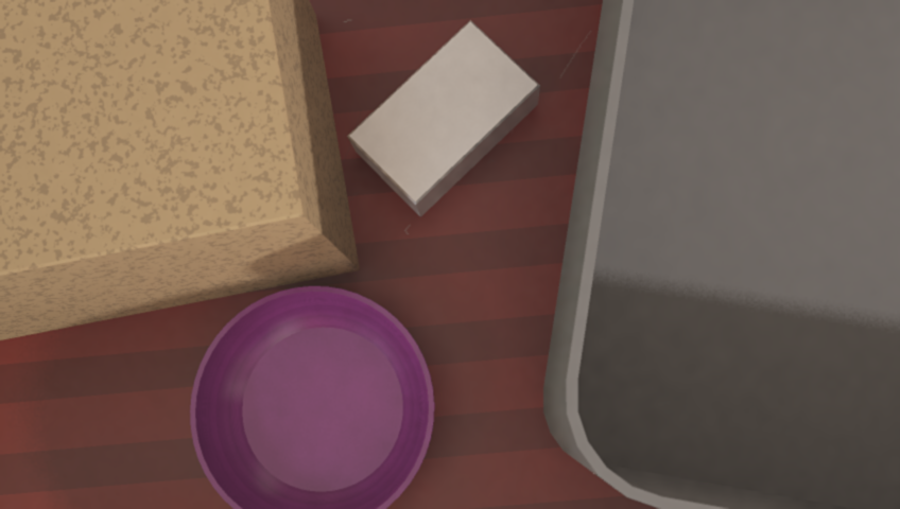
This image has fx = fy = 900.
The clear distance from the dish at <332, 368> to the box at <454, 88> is 41 mm.
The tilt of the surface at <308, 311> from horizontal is 47°.
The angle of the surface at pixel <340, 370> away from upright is 90°.
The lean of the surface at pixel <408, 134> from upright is 90°.
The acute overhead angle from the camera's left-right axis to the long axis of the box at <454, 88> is 44°.
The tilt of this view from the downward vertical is 10°.
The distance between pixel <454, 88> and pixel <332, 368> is 121 mm.
